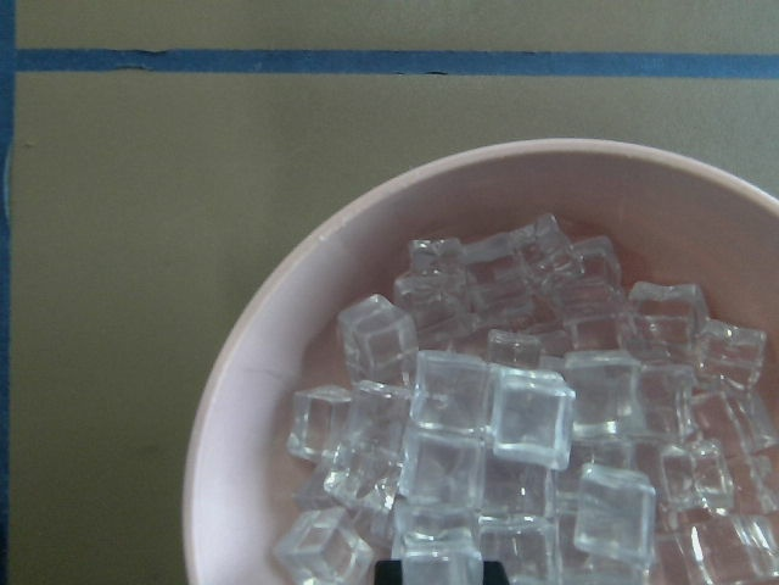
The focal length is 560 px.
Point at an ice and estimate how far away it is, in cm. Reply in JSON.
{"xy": [533, 401], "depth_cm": 17.1}
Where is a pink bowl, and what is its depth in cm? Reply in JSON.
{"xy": [685, 222], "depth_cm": 16.7}
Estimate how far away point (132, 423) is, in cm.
25.1
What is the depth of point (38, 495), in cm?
25.4
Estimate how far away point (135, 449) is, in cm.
25.1
